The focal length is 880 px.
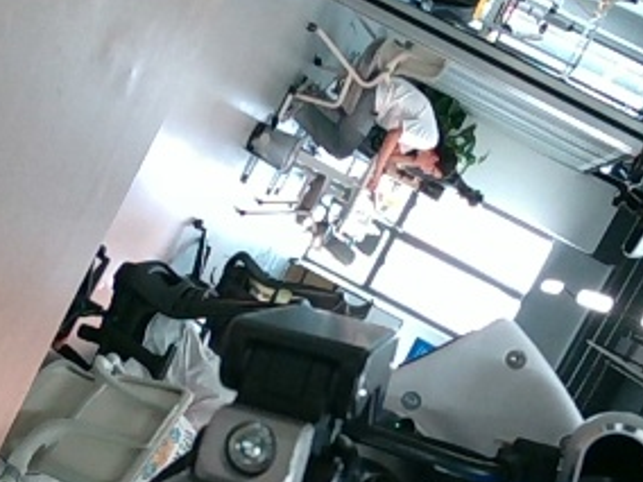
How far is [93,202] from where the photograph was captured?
126.5cm

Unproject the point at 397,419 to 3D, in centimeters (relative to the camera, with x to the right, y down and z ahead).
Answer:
(2.8, 6.6, 32.0)

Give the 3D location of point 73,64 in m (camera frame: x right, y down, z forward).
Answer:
(-0.284, -0.200, 1.007)

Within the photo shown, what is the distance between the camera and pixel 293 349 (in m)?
0.240

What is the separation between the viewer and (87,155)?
3.830 ft

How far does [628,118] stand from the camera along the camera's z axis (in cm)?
126.2

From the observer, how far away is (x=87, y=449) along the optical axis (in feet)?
7.267

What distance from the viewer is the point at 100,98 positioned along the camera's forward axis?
1126 millimetres

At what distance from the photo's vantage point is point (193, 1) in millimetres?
1268

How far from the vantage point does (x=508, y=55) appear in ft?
4.183

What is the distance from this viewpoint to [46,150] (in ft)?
3.416
